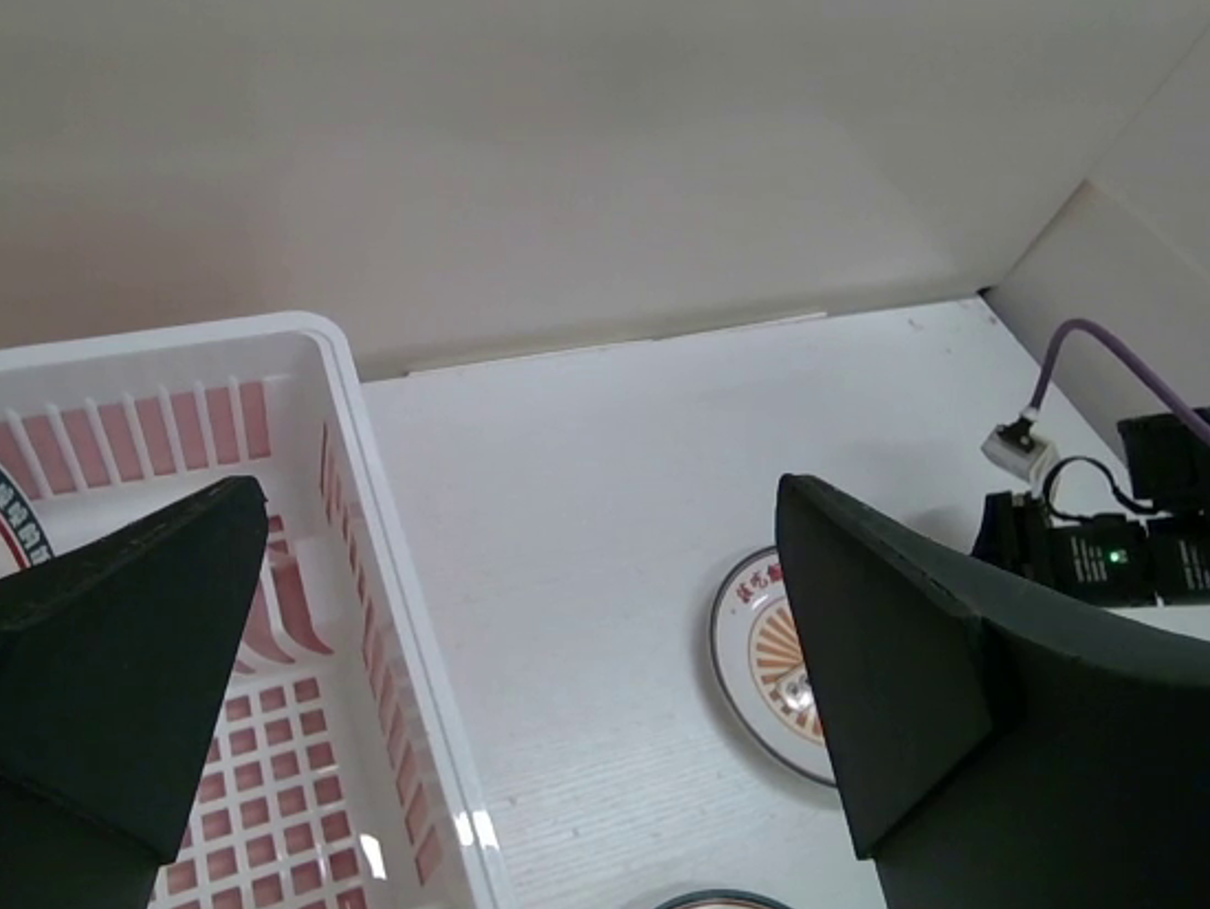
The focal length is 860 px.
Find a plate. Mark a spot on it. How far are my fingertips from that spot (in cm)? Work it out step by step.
Where the fingertips would meet: pixel (513, 493), depth ≈ 14.9 cm
Plate: pixel (757, 661), depth ≈ 59.4 cm
Ahead = object depth - fingertip depth = 59.4 - 14.9 = 44.5 cm
Right of the fingertips ≈ 15.1 cm
Down from the fingertips ≈ 16.5 cm
Total distance = sqrt(ahead^2 + right^2 + down^2) = sqrt(44.5^2 + 15.1^2 + 16.5^2) = 49.8 cm
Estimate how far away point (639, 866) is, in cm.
50.1
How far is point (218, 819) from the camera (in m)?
0.46
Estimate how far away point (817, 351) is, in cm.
80.8
